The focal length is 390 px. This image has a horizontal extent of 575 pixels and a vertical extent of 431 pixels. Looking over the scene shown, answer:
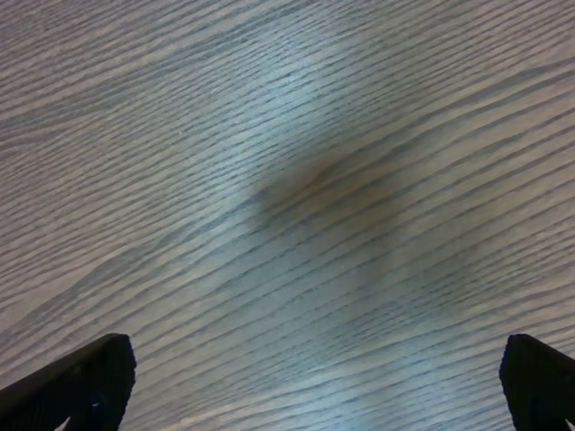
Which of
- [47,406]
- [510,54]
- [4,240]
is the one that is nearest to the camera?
[47,406]

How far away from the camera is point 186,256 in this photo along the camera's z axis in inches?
9.48

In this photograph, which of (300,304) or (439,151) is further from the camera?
(300,304)

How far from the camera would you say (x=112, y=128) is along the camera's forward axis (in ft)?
0.748

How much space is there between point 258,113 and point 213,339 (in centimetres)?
14.3

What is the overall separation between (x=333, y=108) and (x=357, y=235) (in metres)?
0.075

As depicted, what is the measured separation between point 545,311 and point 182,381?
0.773ft

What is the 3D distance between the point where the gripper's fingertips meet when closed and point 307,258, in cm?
14.0

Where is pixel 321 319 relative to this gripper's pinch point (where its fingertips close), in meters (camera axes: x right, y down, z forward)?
(0.016, 0.030, 0.148)

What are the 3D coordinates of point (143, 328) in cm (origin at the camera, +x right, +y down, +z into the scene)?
(-9.2, 7.2, 25.3)

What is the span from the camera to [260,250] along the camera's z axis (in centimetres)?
23.6

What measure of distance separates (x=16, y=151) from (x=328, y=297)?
204 mm

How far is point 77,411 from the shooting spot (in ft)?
0.257

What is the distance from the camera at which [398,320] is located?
23.8 centimetres

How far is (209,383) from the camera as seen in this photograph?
0.847ft

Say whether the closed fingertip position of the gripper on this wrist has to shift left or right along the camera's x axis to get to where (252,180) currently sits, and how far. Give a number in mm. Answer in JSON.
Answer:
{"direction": "left", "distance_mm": 26}

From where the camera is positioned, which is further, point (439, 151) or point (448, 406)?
point (448, 406)

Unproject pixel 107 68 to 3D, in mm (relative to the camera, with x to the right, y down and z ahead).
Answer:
(-100, -82, 221)

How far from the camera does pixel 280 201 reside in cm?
22.9

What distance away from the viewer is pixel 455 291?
0.759 ft

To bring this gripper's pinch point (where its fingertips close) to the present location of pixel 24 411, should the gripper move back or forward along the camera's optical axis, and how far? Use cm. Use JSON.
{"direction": "back", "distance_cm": 3.0}

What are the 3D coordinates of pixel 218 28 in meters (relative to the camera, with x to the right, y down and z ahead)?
(-0.037, -0.101, 0.211)

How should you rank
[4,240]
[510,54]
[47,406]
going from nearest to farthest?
[47,406]
[510,54]
[4,240]

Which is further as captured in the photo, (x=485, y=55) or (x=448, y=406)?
(x=448, y=406)

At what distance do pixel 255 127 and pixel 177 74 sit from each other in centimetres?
5.1

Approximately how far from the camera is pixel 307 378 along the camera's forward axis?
25.2 centimetres

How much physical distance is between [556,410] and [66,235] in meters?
0.255
